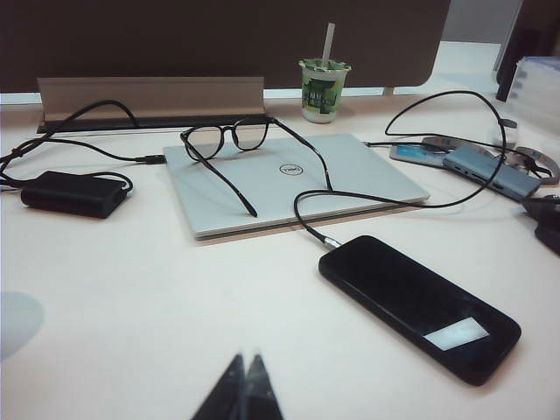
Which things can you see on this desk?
Laptop, glasses, phone, cup with straw, black power adapter, cables, hub, monitor
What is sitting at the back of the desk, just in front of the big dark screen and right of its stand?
It is a green and white patterned cup with a straw in it.
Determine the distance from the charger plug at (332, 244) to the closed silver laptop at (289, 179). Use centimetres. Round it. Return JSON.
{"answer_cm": 13}
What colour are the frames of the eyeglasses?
The eyeglasses have black frames.
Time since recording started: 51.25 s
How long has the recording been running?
51.25 s
